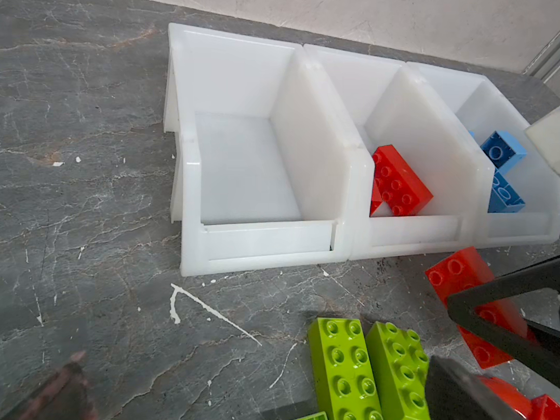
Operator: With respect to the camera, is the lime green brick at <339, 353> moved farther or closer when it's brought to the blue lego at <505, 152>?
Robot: farther
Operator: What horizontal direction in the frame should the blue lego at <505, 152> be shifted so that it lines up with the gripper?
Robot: left
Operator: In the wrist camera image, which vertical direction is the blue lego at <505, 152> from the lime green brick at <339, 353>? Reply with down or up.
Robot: up
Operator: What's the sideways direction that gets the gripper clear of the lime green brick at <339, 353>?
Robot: left
